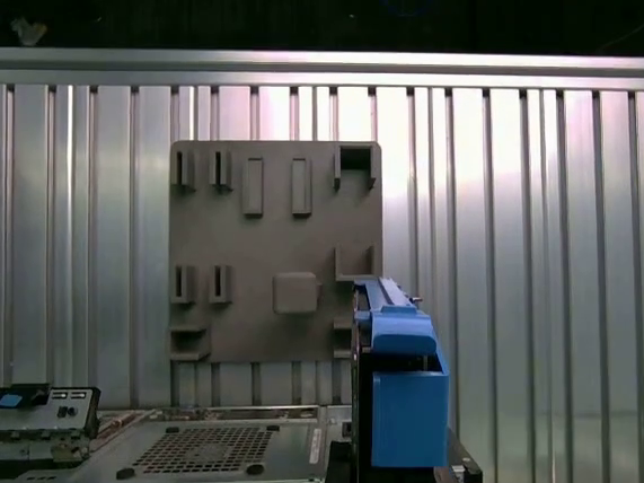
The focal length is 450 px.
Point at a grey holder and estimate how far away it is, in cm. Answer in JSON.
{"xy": [276, 227], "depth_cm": 43.7}
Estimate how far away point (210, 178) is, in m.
0.41
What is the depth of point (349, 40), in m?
1.26
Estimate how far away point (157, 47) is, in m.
1.24
